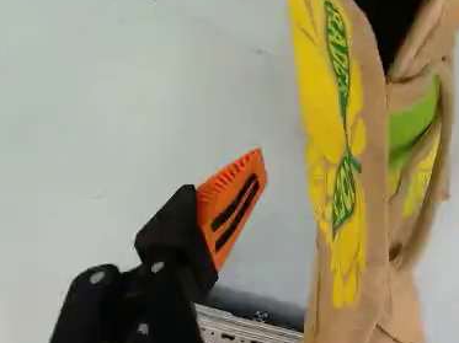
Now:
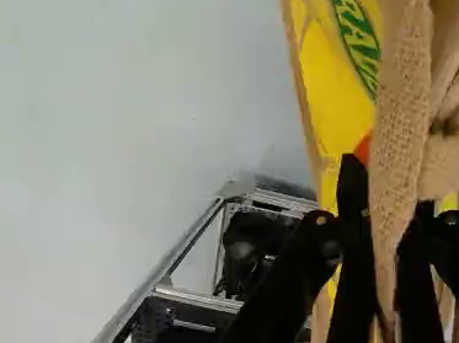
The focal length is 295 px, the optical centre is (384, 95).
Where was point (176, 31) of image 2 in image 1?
[74, 93]
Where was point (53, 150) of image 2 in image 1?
out of view
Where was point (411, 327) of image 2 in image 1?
on the gripper
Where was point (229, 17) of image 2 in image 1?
[143, 81]
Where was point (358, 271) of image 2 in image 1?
on the gripper
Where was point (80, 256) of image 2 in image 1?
out of view
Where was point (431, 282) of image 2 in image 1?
on the gripper
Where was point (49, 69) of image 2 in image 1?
out of view
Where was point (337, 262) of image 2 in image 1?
on the gripper
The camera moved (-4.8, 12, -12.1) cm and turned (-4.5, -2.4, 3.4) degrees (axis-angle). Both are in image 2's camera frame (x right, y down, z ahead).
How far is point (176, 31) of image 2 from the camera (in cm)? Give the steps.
Same point in image 1: (74, 93)
Lens distortion: too large to triangulate
Depth by eye ≈ 59.5 cm
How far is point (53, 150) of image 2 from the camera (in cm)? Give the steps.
Same point in image 1: out of view, so can't triangulate
Depth by eye ≈ 66.2 cm
